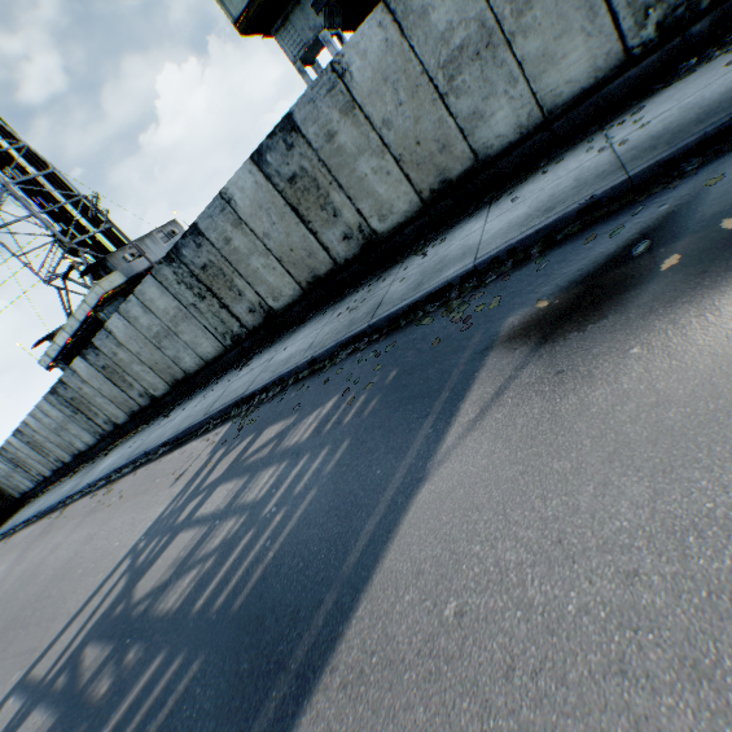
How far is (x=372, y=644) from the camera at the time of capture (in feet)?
7.59

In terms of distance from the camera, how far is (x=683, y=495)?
184 cm

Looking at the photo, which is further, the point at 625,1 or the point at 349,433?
the point at 625,1

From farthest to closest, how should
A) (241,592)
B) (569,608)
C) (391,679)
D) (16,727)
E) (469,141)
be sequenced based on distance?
(469,141) > (16,727) > (241,592) > (391,679) > (569,608)

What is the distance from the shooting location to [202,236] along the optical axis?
10.3m

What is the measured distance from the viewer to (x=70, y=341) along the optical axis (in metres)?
30.2

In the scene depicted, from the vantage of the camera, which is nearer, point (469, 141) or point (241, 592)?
point (241, 592)

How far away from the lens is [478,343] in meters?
4.20

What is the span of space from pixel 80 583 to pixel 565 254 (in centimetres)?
879

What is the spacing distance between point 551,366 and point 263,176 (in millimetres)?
7847

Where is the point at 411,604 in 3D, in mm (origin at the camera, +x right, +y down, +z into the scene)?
(264, 1382, 2348)

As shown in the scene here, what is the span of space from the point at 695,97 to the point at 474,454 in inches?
204

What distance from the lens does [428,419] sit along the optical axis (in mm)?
3744

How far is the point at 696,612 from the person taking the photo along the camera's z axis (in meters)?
1.50

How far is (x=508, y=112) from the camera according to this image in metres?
6.90

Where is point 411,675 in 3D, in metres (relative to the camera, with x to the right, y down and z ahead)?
(0.23, 1.56, 2.03)

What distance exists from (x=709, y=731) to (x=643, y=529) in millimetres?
738

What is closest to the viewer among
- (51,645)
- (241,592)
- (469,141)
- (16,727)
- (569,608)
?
(569,608)

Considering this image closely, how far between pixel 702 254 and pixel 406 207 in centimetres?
606

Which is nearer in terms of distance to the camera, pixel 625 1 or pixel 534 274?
pixel 534 274

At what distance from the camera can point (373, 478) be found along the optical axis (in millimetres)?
3587

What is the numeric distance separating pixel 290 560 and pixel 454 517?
5.27 feet

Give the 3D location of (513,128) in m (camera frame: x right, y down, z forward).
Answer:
(2.47, -3.95, 7.02)
